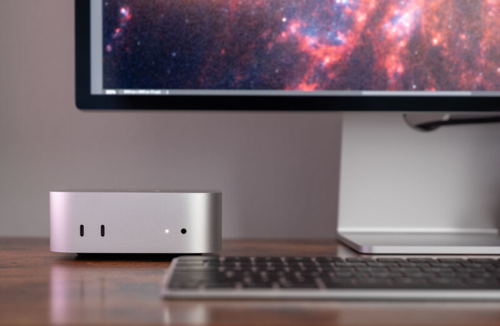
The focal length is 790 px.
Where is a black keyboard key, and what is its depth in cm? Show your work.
Position in the image: (451, 260)
Edges: (437, 260), (464, 260)
Size in pixels = 464 - 437 = 27 px
Physical size ≈ 1.7 cm
Distance = focal length · physical size / size in pixels = 790 · 1.7 / 27 = 49.7 cm
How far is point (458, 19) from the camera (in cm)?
61.5
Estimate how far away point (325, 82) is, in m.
0.61
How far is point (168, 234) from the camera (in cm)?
55.9
